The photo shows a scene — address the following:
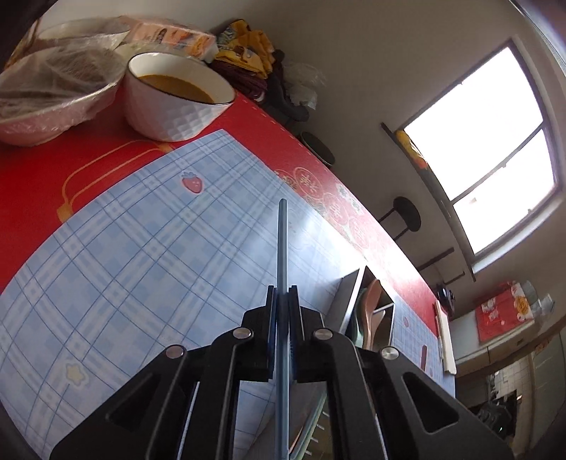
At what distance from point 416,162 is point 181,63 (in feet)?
3.963

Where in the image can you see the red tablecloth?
[53,166]

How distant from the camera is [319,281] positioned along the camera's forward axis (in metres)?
0.268

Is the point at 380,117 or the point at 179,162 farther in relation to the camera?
the point at 380,117

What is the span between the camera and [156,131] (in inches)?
7.52

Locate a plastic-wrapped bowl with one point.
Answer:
(53, 96)

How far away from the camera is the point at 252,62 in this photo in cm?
53.8

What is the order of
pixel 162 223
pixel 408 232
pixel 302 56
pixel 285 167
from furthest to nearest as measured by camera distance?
pixel 408 232, pixel 302 56, pixel 285 167, pixel 162 223

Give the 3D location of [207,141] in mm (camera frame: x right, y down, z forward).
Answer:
(-102, -130, 270)

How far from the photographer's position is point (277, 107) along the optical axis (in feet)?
2.591

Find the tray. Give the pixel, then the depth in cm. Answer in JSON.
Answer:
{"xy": [349, 300], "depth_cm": 22.2}

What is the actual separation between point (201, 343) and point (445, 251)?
1710mm

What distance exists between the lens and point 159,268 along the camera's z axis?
15.2cm

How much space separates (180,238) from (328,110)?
1105 mm

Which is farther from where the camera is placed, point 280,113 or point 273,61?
point 280,113

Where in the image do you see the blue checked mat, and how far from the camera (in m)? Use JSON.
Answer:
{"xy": [141, 254], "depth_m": 0.146}

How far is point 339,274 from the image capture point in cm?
30.4

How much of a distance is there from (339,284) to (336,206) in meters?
0.183

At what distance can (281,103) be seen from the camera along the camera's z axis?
2.515ft

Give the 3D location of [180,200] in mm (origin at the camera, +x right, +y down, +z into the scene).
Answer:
(-99, -35, 197)

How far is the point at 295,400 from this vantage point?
0.138m

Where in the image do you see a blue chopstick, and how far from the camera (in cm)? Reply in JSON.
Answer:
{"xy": [282, 245], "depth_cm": 15.3}
